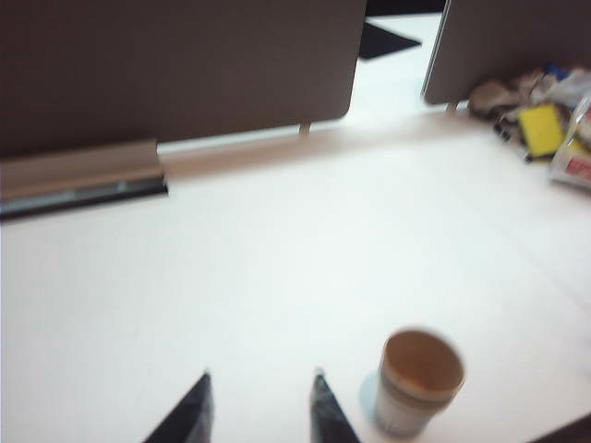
**Question:** Report the point-to-point distance between the point at (511, 42) and the point at (520, 22). Give it in millimetres. A rough figure will do. Just the number.
**Answer:** 45

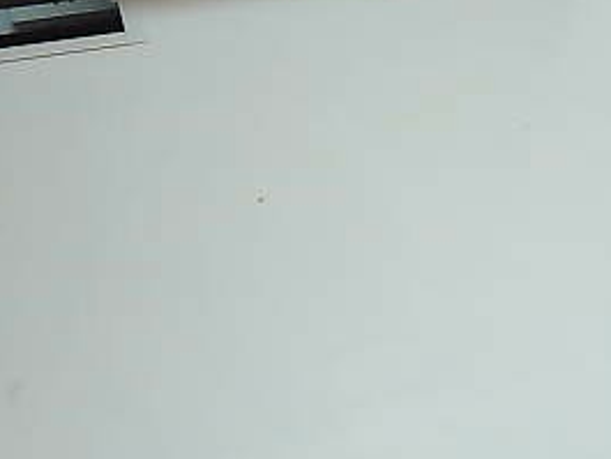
**Question:** Report the point-to-point distance between the point at (104, 68) and the point at (473, 388). Give it in millimetres. A rough figure will do. Just the number.
**Answer:** 329

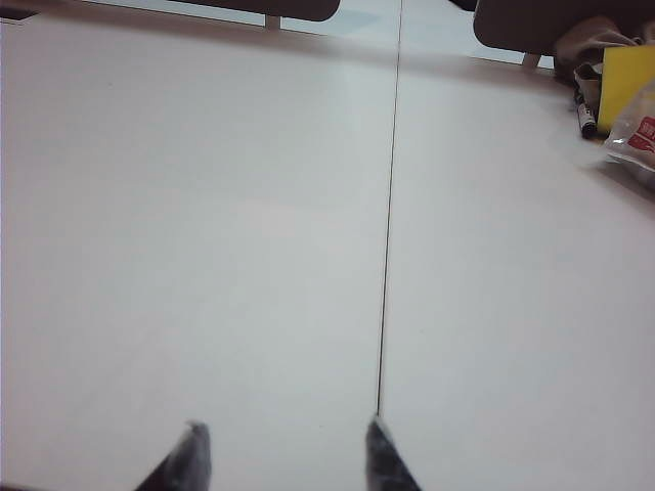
**Question:** Report the point-to-point distance between the point at (375, 373) and the point at (337, 164). Give it in millimetres. A rough figure will do. Just the number.
**Answer:** 225

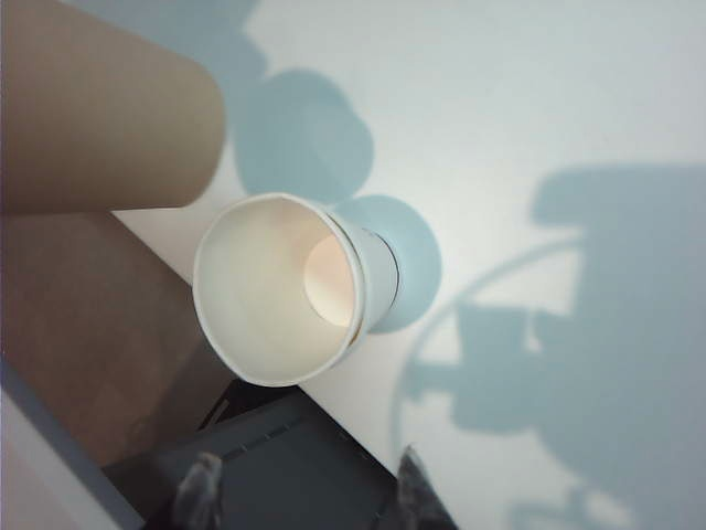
**Question:** Report the point-to-point distance between the point at (94, 327) and the point at (174, 472). Give it in millimetres. A rough figure will do. Just the number.
**Answer:** 933

